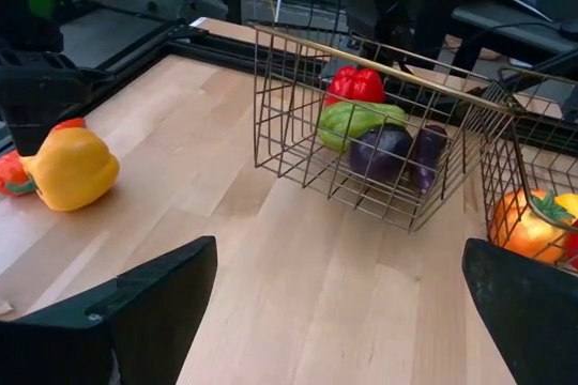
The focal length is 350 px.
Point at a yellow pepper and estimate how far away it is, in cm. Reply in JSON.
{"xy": [73, 167], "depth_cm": 33.8}
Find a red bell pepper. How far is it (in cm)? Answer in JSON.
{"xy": [355, 85], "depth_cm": 39.0}
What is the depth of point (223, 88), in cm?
55.2
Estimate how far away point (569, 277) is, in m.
0.077
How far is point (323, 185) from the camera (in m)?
0.428
